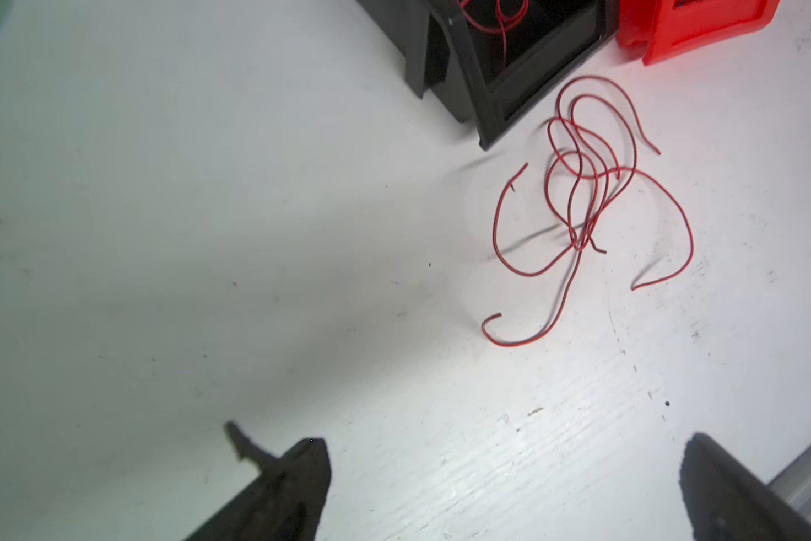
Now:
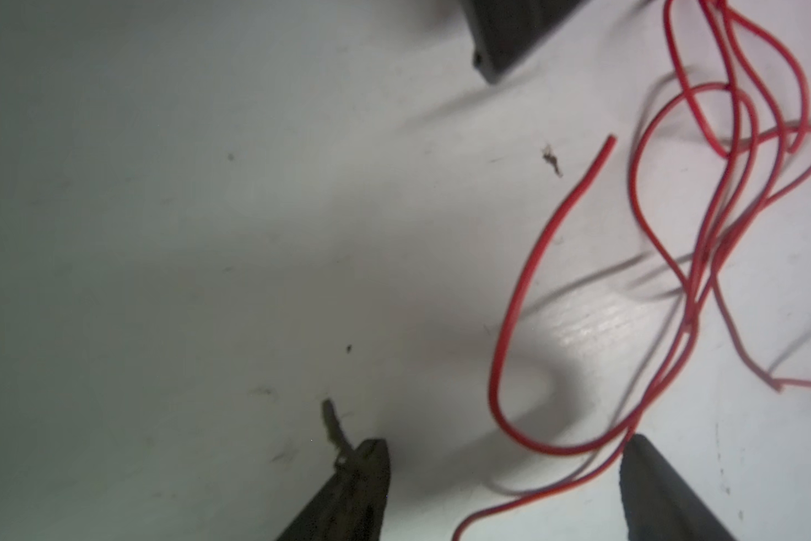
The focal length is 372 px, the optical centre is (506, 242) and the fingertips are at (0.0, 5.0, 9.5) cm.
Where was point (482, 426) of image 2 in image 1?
[491, 304]
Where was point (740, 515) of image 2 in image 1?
[634, 368]
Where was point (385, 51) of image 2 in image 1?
[437, 147]
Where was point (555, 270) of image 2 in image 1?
[517, 231]
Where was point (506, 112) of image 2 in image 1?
[490, 168]
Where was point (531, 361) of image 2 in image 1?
[511, 272]
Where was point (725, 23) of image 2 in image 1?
[575, 130]
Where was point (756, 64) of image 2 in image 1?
[592, 145]
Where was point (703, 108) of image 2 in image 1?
[568, 163]
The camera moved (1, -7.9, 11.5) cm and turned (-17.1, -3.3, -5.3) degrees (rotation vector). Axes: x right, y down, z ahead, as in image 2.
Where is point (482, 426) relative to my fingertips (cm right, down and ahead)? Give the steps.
Same point in image 1: (491, 304)
Lens distortion: small
With the camera's turn undone = (491, 304) rotated by (17.1, 3.3, 5.3) degrees = (512, 192)
Shift in y = 192 - 426 = -234 px
Pixels from centre = 192 - 242 = -50 px
Depth = (focal length · move down - pixels from centre · move ahead) / shift = (372 · (-7.9) - (-50) · 11.5) / (-234) = (-2938.8 - (-575)) / (-234) = -2363.8 / (-234) = 10.1 cm
Right of the camera ≈ -0.6 cm
Down from the camera ≈ 4.7 cm
Offset = (right, down, depth) - fingertips = (-0.6, 4.7, 10.1) - (0.0, 5.0, 9.5) = (-0.6, -0.3, 0.6) cm
Would the fingertips close on that exact spot? maybe
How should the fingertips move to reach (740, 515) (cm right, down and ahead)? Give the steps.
Same point in image 1: (634, 368)
Lens distortion: small
With the camera's turn undone = (634, 368) rotated by (17.1, 3.3, 5.3) degrees = (644, 266)
Shift in y = 266 - 515 = -249 px
Pixels from centre = 266 - 242 = 24 px
Depth = (focal length · move down - pixels from centre · move ahead) / shift = (372 · (-7.9) - 24 · 11.5) / (-249) = (-2938.8 - 276) / (-249) = -3214.8 / (-249) = 12.9 cm
Right of the camera ≈ 8.2 cm
Down from the camera ≈ 8.9 cm
Offset = (right, down, depth) - fingertips = (8.2, 8.9, 12.9) - (0.0, 5.0, 9.5) = (8.2, 3.9, 3.4) cm
Would the fingertips close on that exact spot? no
